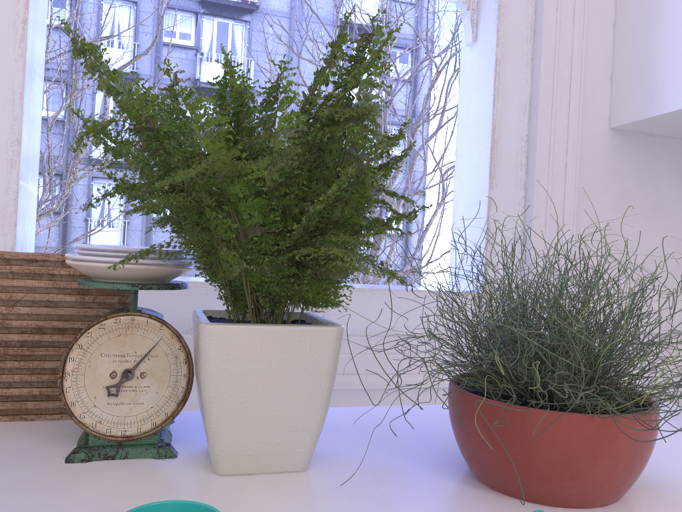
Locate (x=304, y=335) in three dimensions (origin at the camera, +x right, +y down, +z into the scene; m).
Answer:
(-0.04, 0.09, 0.66)

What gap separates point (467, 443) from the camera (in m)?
0.67

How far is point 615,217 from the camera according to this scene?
4.94ft

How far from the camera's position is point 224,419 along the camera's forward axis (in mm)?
645

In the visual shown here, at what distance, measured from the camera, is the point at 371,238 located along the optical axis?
4.87 m

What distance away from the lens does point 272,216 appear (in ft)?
2.07

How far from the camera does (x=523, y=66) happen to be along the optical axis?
146 centimetres

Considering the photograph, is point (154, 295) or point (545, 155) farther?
point (545, 155)

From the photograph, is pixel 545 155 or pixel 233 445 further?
pixel 545 155

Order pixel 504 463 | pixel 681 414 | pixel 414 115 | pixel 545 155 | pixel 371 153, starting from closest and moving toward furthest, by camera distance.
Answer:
pixel 504 463 < pixel 371 153 < pixel 681 414 < pixel 545 155 < pixel 414 115

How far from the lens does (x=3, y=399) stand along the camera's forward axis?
826 millimetres

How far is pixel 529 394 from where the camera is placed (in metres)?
0.67

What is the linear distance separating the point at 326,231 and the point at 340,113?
0.49ft

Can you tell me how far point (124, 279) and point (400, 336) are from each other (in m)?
0.77

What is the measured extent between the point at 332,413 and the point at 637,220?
1.03 meters

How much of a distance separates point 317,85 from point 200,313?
12.1 inches

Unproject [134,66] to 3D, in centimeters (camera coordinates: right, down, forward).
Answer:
(-150, -138, 431)

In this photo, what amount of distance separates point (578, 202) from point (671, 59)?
14.6 inches

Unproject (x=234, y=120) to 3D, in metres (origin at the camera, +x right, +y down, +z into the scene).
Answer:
(-0.12, -0.15, 0.64)

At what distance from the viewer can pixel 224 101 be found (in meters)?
0.65

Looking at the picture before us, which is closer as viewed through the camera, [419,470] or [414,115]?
[419,470]

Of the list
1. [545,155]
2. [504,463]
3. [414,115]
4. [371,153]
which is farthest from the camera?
[414,115]

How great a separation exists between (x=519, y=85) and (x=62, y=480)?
1.29m
